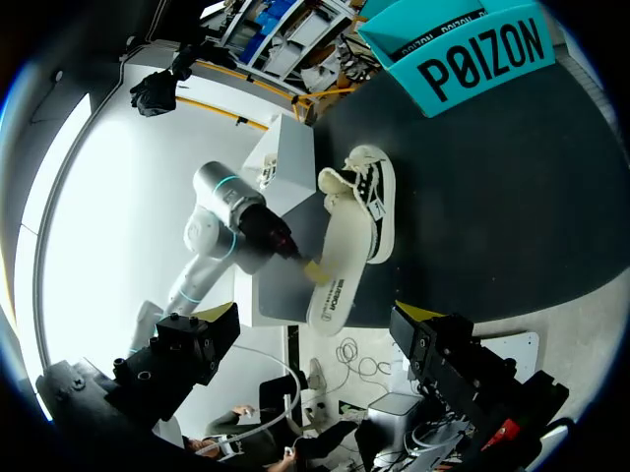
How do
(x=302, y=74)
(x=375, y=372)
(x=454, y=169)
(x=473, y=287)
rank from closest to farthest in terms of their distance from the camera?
(x=473, y=287) → (x=454, y=169) → (x=375, y=372) → (x=302, y=74)

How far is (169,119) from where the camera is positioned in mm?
1384

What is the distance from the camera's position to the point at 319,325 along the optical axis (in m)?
0.294

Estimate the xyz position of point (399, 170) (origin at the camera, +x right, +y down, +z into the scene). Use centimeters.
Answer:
(17.0, -13.0, 39.2)

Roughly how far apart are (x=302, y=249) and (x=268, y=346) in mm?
1458

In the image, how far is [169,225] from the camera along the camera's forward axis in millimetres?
1336

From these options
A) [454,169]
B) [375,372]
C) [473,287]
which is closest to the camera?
[473,287]

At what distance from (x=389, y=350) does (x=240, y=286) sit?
3.534 ft

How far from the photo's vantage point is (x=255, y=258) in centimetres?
35.0

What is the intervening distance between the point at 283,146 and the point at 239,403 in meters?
2.033

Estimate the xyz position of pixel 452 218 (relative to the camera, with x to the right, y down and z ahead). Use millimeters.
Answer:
(223, -24, 289)

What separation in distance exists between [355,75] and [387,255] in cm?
182.5

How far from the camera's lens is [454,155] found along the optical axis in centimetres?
29.4

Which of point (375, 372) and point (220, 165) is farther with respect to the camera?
point (375, 372)

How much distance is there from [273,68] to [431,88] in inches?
87.63

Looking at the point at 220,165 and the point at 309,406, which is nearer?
the point at 220,165

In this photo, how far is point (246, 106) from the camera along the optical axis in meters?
1.864

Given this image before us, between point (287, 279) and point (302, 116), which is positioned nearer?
point (287, 279)

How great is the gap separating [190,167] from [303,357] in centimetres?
196.3

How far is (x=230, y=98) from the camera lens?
5.659ft

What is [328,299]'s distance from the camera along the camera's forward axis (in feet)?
1.020

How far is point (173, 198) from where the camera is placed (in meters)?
1.382

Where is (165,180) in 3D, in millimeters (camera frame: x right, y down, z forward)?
(-1246, -440, 1351)
